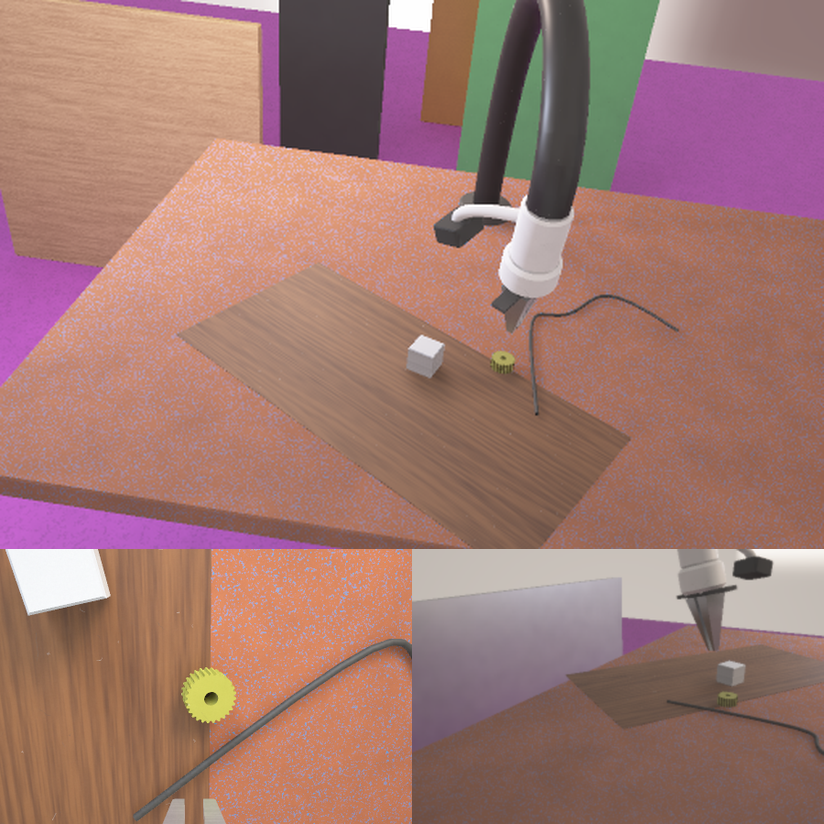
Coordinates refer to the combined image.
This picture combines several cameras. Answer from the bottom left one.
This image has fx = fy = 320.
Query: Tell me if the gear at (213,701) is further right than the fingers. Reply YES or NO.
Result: YES
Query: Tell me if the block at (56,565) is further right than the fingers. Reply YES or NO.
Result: NO
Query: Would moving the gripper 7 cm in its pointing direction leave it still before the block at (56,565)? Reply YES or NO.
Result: NO
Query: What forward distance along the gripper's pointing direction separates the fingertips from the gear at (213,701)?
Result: ~7.4 cm
